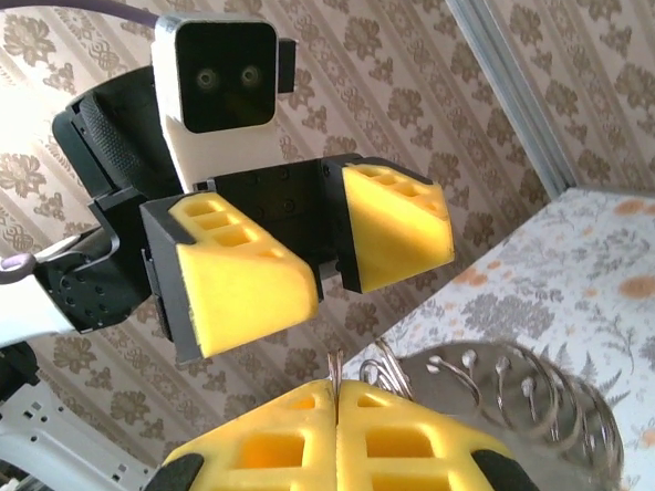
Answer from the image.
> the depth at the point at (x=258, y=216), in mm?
Estimated at 191 mm.
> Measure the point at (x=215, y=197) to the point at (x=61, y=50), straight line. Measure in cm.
Close to 65.7 cm.
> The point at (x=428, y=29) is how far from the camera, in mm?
That's 728 mm.
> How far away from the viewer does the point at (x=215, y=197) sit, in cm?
Around 14.7 cm.
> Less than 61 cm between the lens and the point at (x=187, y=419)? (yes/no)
no
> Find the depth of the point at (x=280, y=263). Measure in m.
0.112 m.
